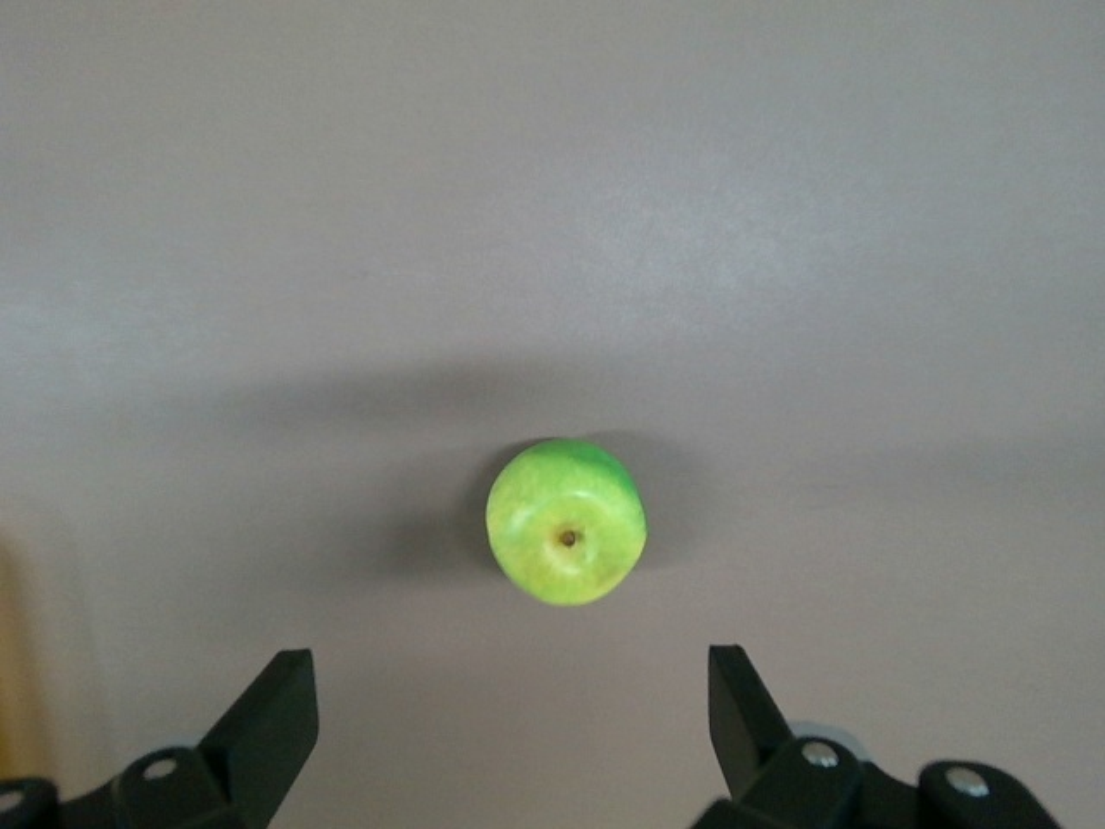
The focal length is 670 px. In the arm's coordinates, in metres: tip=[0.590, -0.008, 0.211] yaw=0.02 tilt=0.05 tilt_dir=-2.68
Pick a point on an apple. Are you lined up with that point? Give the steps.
Apple: pixel (565, 513)
Spot straight below the gripper: (546, 497)
Error right in the image ≈ 0.009 m
Error up in the image ≈ -0.008 m
Image right, in the arm's axes = (cos(yaw), sin(yaw)) = (cos(0.02), sin(0.02)) = (1.000, 0.020)
Image up, in the arm's axes = (-sin(yaw), cos(yaw)) = (-0.020, 1.000)
Move = error right × image right + error up × image up = 0.009 × (1.000, 0.020) + (-0.008) × (-0.020, 1.000) = (0.009, -0.008) m
Target = tip + move = (0.590, -0.008) + (0.009, -0.008) = (0.599, -0.016) m
Distance to move = √(0.009² + (-0.008)²) = 0.012 m
Lined up (within 0.02 m)? 0.012 < 0.02, so yes
